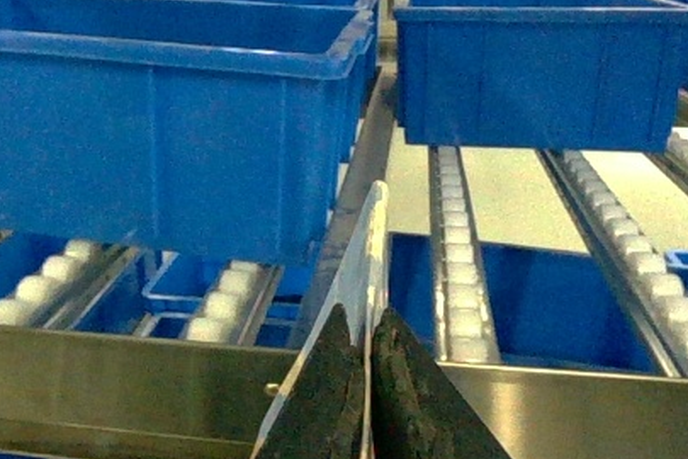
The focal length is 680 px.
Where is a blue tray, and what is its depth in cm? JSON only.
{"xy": [576, 68], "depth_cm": 77.7}
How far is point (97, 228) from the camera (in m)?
0.560
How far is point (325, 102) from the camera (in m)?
0.507
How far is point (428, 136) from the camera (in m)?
0.834
